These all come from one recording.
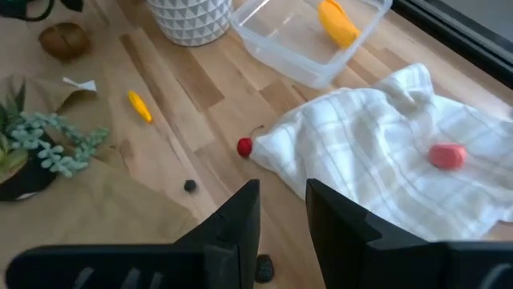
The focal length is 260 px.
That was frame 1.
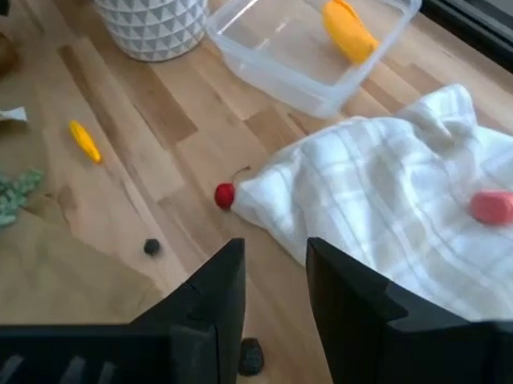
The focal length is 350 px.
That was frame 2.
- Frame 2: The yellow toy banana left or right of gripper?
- right
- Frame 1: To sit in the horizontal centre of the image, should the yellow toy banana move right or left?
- left
